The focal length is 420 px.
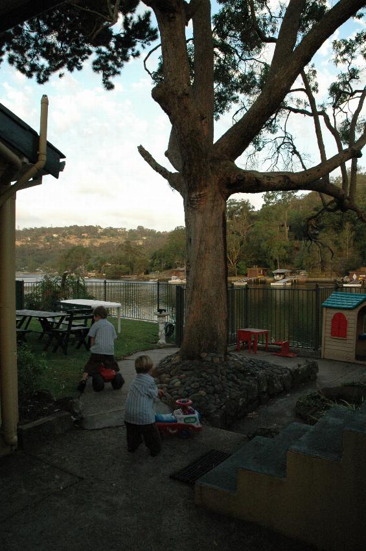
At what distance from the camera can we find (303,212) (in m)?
70.3

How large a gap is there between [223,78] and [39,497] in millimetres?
11763

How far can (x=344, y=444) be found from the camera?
276 cm

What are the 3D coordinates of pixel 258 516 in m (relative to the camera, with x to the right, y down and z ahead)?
(0.57, 1.82, 3.17)

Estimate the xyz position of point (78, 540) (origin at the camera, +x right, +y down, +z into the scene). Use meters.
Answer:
(-0.74, 1.88, 2.97)

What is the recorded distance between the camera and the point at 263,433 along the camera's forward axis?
16.1 feet

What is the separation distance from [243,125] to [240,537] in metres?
6.42

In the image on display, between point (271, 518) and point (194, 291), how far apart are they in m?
4.83

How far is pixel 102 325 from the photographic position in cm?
682

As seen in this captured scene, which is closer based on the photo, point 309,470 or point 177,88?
point 309,470

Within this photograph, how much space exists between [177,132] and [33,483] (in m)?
5.54

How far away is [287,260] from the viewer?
7256 centimetres

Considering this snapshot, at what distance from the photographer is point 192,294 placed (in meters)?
7.71

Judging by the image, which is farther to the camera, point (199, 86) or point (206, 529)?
point (199, 86)

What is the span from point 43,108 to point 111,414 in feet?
12.7

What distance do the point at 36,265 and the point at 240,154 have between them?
66.2m

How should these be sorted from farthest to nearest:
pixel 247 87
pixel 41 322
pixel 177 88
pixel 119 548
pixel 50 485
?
pixel 247 87 → pixel 41 322 → pixel 177 88 → pixel 50 485 → pixel 119 548

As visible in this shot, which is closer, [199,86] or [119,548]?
[119,548]

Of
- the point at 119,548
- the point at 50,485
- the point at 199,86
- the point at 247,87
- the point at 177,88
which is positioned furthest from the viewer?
the point at 247,87

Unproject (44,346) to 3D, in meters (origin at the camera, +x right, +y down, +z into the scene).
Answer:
(-3.47, 1.77, 10.48)

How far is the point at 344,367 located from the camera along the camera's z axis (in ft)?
32.6

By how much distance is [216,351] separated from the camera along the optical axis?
24.9 ft

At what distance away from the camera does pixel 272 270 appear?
71750 millimetres
